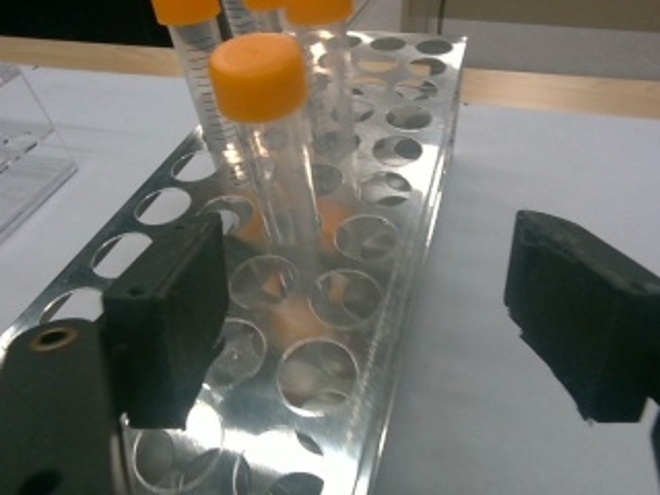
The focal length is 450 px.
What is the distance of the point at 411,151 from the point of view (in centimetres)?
16.3

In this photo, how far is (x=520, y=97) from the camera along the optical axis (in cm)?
36.7

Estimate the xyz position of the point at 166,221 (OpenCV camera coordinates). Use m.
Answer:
(-0.054, -0.008, 0.148)

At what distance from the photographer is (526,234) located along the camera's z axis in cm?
8.9

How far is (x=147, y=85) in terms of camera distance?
38.6cm

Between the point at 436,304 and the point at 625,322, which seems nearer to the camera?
the point at 625,322

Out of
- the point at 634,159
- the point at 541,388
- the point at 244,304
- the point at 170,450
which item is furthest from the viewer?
the point at 634,159

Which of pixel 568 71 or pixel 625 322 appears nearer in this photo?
pixel 625 322

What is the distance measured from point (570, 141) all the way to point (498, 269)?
129 millimetres

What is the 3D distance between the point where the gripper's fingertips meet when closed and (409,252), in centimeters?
2.4

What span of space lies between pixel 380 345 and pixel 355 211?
48 mm

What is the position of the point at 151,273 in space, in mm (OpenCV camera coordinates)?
(-29, 4, 73)

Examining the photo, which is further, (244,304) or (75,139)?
(75,139)

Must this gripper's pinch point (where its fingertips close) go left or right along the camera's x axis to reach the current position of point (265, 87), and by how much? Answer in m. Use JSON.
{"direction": "left", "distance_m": 0.025}

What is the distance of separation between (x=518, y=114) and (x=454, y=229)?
0.430ft

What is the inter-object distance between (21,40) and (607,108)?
636 millimetres

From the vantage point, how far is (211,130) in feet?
0.588

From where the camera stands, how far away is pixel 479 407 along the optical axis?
0.570 ft

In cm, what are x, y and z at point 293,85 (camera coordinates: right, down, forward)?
(-0.8, -3.7, 10.2)

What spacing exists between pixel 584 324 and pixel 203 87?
0.146m

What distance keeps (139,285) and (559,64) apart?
83.49 inches

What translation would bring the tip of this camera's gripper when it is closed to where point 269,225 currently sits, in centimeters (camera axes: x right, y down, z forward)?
(-2.9, -1.3, 2.5)

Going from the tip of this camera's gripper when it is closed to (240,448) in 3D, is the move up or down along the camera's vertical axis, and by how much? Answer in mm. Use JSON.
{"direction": "down", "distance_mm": 37}

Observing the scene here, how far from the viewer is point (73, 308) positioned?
125mm

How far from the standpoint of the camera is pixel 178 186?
160 mm

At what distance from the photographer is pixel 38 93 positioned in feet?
1.280

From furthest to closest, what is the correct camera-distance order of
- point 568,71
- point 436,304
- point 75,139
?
point 568,71, point 75,139, point 436,304
